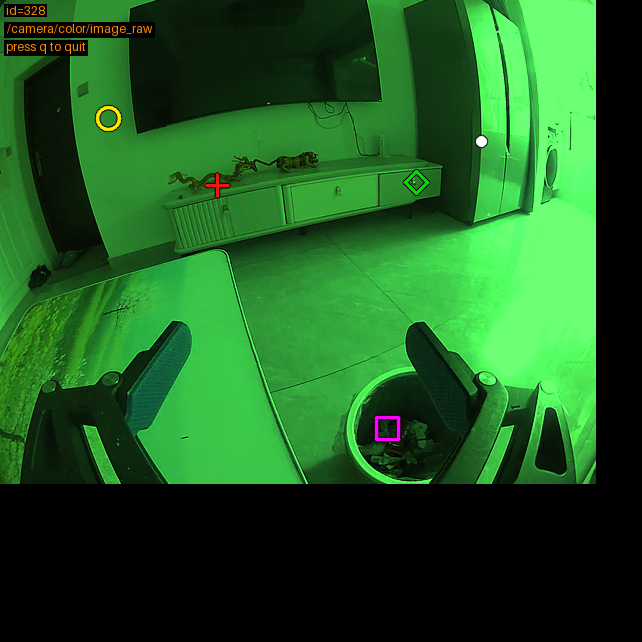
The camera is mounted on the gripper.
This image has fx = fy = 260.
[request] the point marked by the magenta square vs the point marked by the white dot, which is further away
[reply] point marked by the white dot
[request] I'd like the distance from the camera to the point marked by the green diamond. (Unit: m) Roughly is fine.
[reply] 1.6
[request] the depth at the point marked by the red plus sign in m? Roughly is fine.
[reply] 1.4
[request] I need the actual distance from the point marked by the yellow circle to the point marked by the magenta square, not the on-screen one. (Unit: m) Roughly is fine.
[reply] 1.9
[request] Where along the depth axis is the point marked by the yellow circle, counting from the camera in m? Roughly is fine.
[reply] 1.1
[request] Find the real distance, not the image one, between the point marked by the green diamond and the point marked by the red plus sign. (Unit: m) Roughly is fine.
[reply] 1.3
